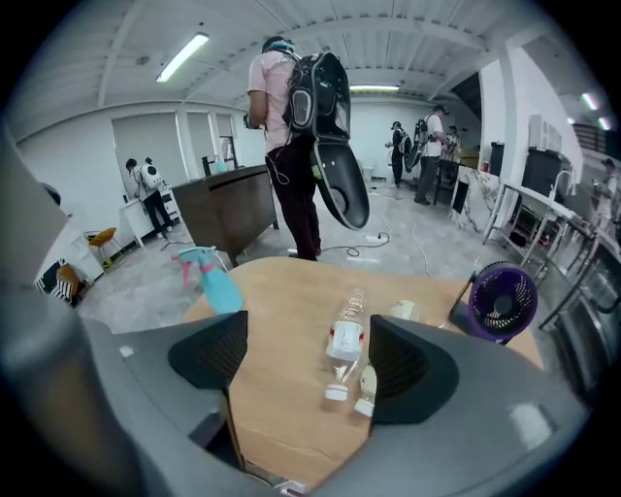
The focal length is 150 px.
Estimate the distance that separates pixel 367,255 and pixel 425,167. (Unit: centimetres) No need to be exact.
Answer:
Just about 225cm.
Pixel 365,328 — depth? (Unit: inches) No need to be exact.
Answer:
I'd estimate 11in.
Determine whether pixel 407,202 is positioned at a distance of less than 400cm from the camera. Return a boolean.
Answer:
true
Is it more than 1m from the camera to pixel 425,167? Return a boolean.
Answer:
true
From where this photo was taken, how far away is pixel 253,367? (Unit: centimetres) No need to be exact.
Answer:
The camera is 23cm from pixel 253,367.
